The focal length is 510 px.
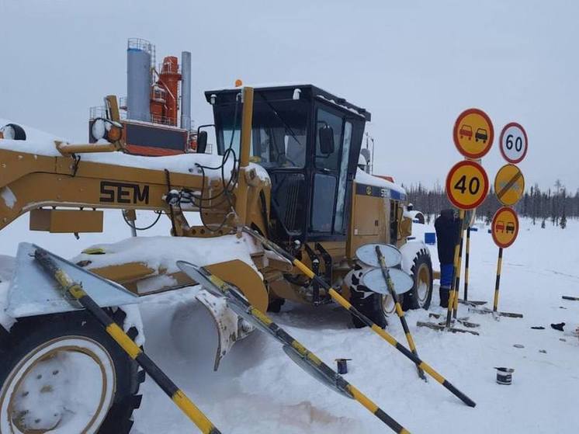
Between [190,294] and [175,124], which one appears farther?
[175,124]

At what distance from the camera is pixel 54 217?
3.75 meters

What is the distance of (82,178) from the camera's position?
368 centimetres

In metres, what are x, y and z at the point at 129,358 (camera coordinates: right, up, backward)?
(-0.96, -0.85, -3.04)

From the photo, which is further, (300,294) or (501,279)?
(501,279)

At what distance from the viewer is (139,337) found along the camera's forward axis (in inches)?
124

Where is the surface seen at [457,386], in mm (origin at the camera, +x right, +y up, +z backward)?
(1459, -1469, -4395)

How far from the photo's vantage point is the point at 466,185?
618 cm

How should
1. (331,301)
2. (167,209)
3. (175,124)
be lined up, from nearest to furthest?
(167,209) < (331,301) < (175,124)

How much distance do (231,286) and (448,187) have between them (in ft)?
10.9

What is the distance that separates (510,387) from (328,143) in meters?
2.90

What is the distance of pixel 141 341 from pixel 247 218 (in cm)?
204

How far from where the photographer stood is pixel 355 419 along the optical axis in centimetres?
362

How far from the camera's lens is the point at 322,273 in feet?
21.0

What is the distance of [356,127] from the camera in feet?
22.0

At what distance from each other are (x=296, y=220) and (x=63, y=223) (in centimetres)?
273

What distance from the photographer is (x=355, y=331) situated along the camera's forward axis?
5863 mm

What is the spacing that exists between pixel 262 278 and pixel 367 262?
1.31m

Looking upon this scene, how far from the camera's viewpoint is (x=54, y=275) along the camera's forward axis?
9.02ft

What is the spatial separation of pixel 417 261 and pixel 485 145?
6.75 ft

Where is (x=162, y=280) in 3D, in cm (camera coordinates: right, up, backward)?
(-96, -48, -382)

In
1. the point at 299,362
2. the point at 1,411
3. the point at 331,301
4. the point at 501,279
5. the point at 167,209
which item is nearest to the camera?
the point at 1,411

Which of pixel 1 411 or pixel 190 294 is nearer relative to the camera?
pixel 1 411
